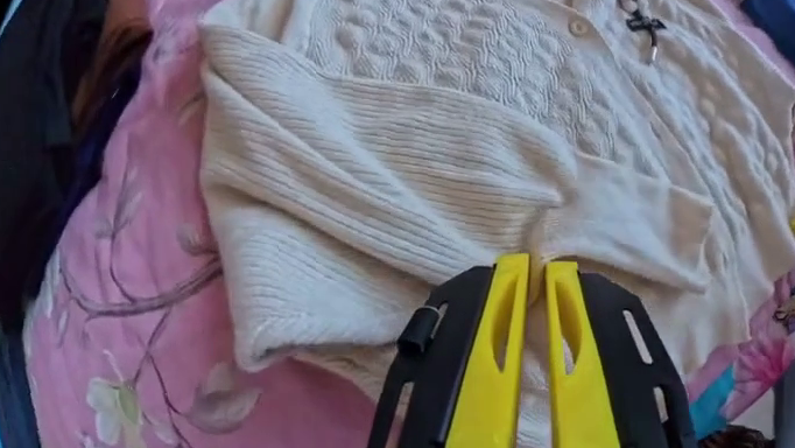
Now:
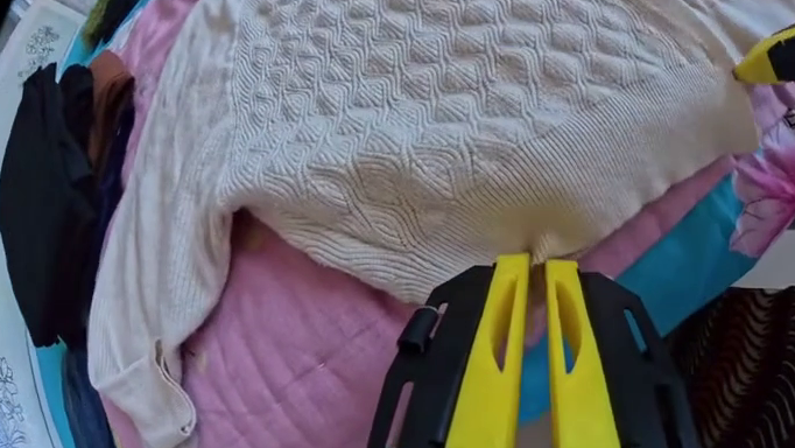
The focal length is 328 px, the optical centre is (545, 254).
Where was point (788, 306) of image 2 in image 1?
[738, 445]
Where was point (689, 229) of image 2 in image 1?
[700, 402]
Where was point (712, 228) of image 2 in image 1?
[714, 400]
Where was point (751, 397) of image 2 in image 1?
out of view
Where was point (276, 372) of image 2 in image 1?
out of view
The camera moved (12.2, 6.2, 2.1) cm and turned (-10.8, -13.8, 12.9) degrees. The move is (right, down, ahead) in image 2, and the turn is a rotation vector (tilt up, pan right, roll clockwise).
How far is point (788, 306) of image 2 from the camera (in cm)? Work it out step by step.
Match in image 1: (738, 445)
Lens distortion: too large to triangulate
Depth ≈ 28.7 cm
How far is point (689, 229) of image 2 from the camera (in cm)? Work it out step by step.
Match in image 1: (700, 402)
Lens distortion: too large to triangulate
Depth ≈ 21.3 cm
